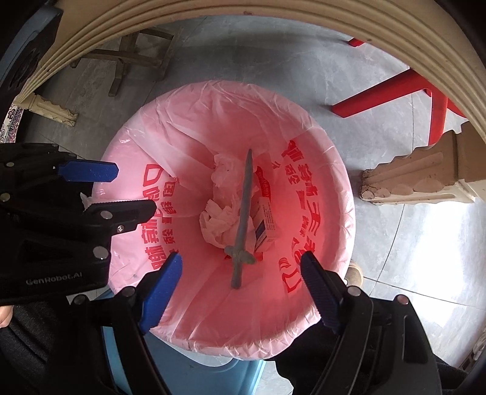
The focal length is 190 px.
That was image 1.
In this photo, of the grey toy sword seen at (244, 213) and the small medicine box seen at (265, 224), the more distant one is the small medicine box.
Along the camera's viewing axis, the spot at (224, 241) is 32.2 centimeters out.
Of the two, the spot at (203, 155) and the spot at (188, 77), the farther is the spot at (188, 77).
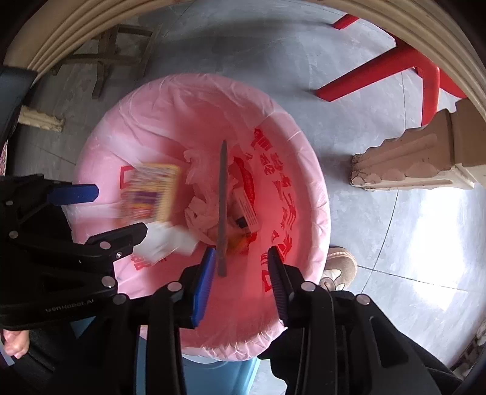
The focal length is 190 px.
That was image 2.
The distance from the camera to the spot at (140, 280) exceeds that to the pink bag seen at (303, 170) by 9.3 centimeters.
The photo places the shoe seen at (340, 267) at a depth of 30.9 centimeters.
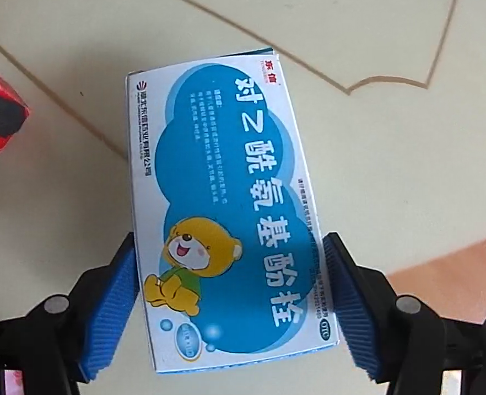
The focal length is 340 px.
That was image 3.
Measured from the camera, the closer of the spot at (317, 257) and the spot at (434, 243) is the spot at (317, 257).
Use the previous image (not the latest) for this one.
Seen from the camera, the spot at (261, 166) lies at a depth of 21.8 centimeters.
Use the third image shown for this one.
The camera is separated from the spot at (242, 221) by 10.5 centimeters.
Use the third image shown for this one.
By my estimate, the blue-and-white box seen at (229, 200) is 10.6 centimeters from the camera.
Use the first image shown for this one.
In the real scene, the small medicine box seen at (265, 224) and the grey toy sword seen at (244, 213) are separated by 7.5 centimeters, point to point.
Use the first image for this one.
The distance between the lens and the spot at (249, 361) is 25.8 centimeters.
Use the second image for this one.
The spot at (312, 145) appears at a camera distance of 36.7 centimeters.
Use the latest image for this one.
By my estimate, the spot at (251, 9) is 18.7 centimeters from the camera.
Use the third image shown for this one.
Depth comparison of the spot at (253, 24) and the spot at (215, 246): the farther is the spot at (253, 24).
